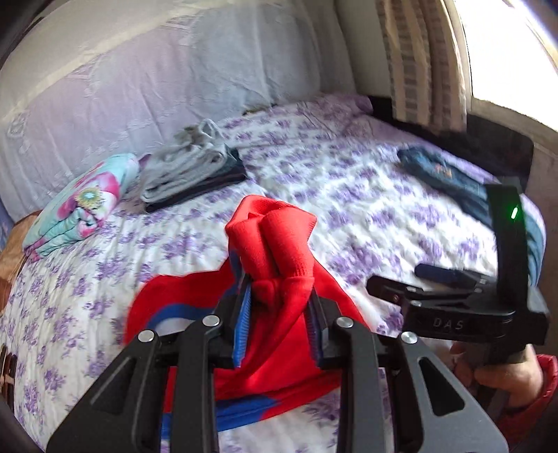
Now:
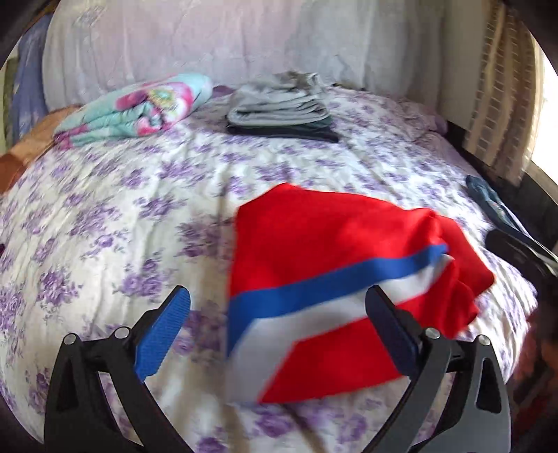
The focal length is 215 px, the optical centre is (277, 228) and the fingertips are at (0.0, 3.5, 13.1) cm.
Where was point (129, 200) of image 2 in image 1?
[80, 307]
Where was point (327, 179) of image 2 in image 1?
[219, 237]
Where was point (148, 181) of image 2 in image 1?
[90, 286]
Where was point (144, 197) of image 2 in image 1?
[90, 301]
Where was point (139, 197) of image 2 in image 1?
[86, 303]
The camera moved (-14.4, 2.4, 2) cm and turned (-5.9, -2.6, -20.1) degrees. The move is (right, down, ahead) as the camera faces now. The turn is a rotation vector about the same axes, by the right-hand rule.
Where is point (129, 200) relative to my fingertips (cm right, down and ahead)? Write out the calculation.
Same point in image 1: (80, 307)
Lens distortion: too large to triangulate
Depth by eye ~ 21.6 cm
Right of the camera ~ -18.1 cm
Down from the camera ~ -3.5 cm
From the fingertips = (right, down, depth) - fingertips = (-18.1, -3.5, 21.6) - (0.0, 3.5, 13.1) = (-18.1, -7.0, 8.5) cm
Would closing now pinch that exact spot? no
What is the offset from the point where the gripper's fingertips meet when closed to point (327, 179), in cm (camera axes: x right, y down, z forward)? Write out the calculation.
Same point in image 1: (219, 237)
Lens distortion: small
With the camera's turn undone = (219, 237) rotated by (5.9, 2.6, 20.1) degrees = (233, 197)
Disparity in x = 233 - 327 = -94 px
Pixels from centre = 233 - 277 = -44 px
Depth = (focal length * move right - pixels from centre * move ahead) / disparity = (215 * (-14.4) - (-44) * 2) / (-94) = (-3096 - (-88)) / (-94) = -3008 / (-94) = 32.0 cm
Right of the camera ~ 7.8 cm
Down from the camera ~ -7.7 cm
From the fingertips = (right, down, depth) - fingertips = (7.8, -7.7, 32.0) - (0.0, 3.5, 13.1) = (7.8, -11.2, 18.9) cm
Would closing now pinch that exact spot? no
